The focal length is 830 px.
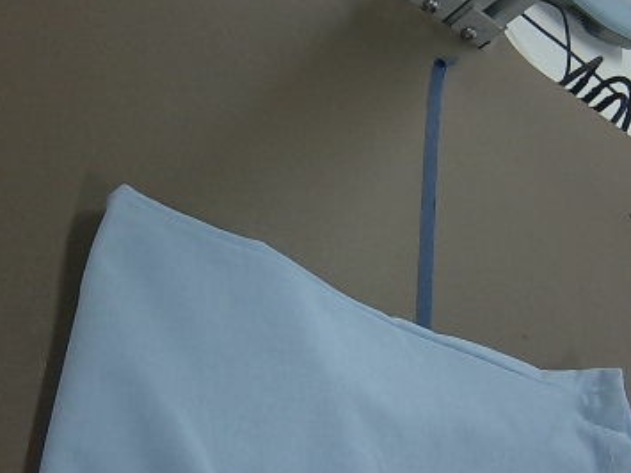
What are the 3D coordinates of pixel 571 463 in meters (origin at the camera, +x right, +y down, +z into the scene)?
(0.133, 0.118, 0.430)

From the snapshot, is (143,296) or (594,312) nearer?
(143,296)

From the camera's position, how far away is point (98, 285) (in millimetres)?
308

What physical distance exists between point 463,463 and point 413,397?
0.039m

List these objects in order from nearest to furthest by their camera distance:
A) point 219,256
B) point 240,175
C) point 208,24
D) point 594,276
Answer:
point 219,256 < point 240,175 < point 208,24 < point 594,276

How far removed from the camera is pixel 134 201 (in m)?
0.331

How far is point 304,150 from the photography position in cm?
40.5

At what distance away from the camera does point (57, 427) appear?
277 mm

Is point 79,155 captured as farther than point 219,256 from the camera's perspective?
No

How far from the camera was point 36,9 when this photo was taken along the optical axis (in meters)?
0.341

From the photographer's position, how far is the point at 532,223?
0.499 metres

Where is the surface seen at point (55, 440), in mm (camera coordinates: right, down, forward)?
(-87, 68, 275)

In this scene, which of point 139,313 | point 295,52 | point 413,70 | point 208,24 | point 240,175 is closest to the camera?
point 139,313

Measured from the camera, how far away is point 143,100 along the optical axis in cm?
35.5

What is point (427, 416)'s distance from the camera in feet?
1.257

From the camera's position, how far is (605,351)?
49.4 centimetres

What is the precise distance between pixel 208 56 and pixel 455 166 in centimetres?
16.2

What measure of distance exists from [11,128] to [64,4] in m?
0.070

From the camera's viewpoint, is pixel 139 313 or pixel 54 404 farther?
pixel 139 313

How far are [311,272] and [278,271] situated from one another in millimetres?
19

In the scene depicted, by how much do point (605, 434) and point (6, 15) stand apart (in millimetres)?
368

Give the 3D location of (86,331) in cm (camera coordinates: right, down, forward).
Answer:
(-8.3, 3.4, 29.7)

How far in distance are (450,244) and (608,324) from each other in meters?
0.134
